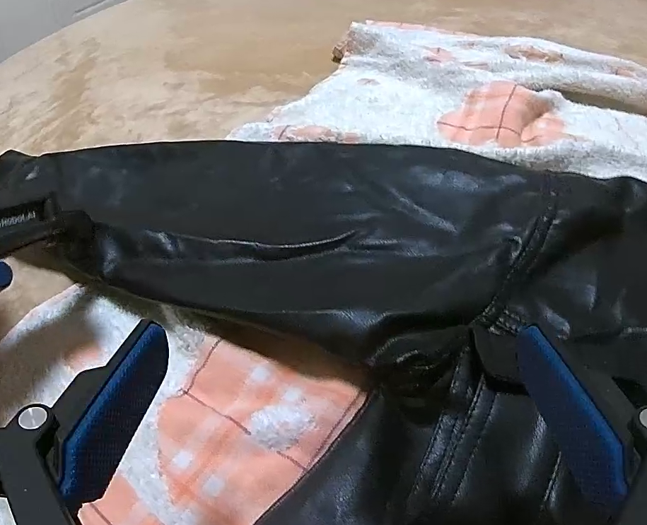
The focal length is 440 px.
Operator: Which has more distance from the camera: the surface at (583, 234) or the surface at (525, 517)?
a. the surface at (583, 234)
b. the surface at (525, 517)
Robot: a
Operator: From the camera, how far is the surface at (368, 289)?
a. 20.5 cm
b. 14.6 cm
Robot: a
Operator: Please compute the straight-line distance between the surface at (525, 517) and the surface at (266, 261).
a. 29.7 cm
b. 17.6 cm
Robot: b
